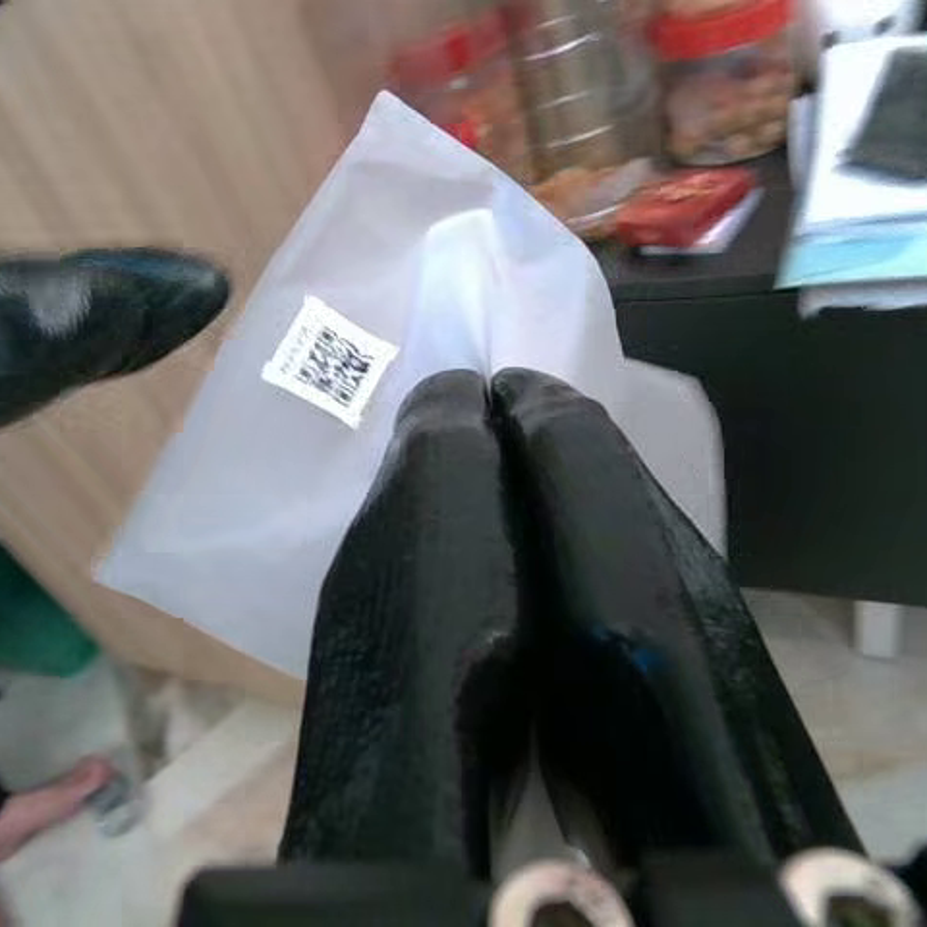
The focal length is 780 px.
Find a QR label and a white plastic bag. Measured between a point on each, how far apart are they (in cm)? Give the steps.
QR label: at (329, 362), depth ~ 11.2 cm
White plastic bag: at (416, 242), depth ~ 11.8 cm
Offset in the image plane ~ 2.3 cm
Depth offset = 11.8 - 11.2 = 0.6 cm
Distance = sqrt(offset in the image plane**2 + depth offset**2) = sqrt(2.3**2 + 0.6**2) = 2.4 cm
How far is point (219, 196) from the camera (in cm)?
54.6
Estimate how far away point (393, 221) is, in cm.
11.9
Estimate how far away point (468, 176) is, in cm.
12.3
